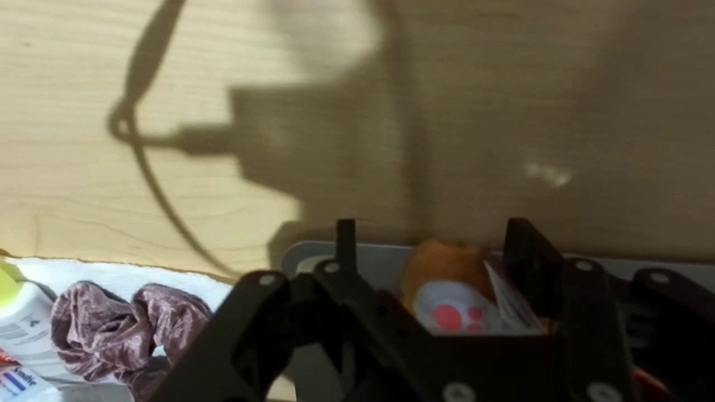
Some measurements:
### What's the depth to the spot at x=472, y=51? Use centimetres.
15.5

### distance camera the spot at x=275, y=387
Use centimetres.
28.3

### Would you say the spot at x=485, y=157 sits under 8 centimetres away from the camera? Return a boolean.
False

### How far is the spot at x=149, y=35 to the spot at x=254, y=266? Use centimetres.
12.1

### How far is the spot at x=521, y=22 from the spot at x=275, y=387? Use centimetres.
26.2

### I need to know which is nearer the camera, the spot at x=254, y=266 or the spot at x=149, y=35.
spot at x=149, y=35

